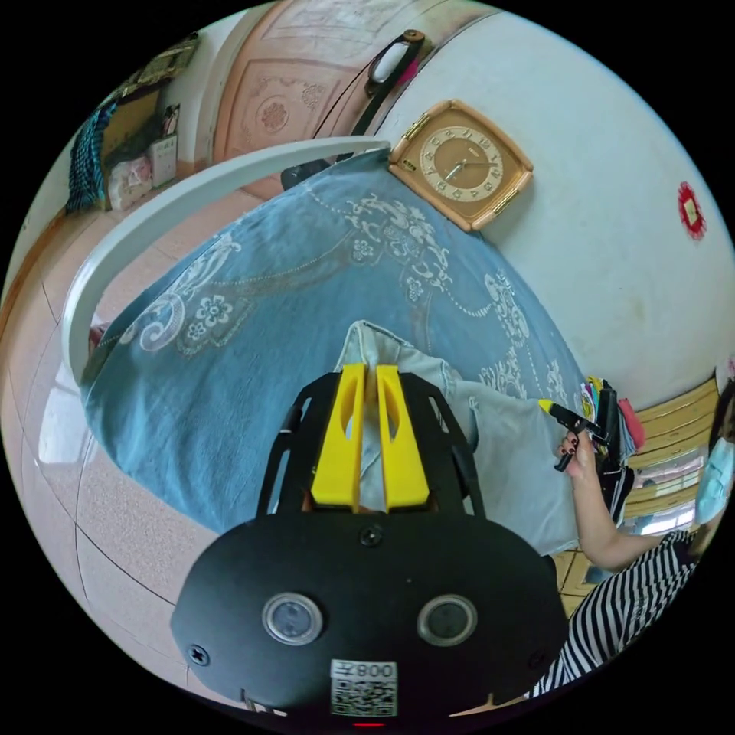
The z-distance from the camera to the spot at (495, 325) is 574 mm.
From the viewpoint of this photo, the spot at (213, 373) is 217 mm away.
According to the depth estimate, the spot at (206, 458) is 188 mm from the camera.
